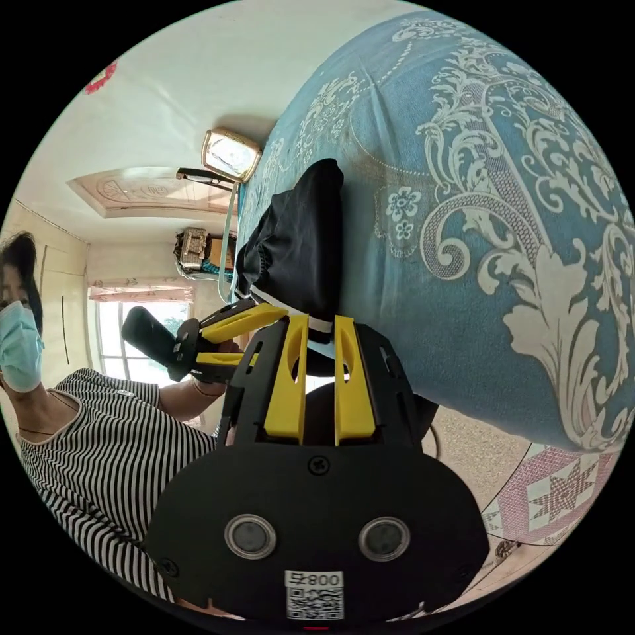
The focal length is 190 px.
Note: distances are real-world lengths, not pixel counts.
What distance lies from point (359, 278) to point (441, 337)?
0.112m

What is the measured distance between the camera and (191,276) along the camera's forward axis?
2360 millimetres

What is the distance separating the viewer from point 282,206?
0.386m

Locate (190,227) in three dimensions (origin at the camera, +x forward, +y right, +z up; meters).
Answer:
(2.036, -1.757, 1.310)

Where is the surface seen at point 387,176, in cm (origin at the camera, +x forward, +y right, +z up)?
(16.4, 8.1, 16.5)

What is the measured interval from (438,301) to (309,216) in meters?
0.187

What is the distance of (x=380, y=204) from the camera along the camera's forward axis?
6.98 inches

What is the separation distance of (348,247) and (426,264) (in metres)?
0.111

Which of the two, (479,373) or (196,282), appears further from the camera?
(196,282)

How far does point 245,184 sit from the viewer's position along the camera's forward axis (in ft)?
3.568

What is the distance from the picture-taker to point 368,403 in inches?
2.69

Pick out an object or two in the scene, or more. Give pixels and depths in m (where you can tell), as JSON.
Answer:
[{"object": "striped shirt", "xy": [100, 436]}, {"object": "pants", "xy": [304, 245], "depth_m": 0.271}, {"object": "framed clock", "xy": [230, 153]}]

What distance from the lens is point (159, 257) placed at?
95.46 inches

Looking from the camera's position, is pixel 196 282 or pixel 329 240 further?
pixel 196 282

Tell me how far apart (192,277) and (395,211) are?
3.003 m

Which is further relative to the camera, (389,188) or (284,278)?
(284,278)

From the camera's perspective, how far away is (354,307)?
0.211m

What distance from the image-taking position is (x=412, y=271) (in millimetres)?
150
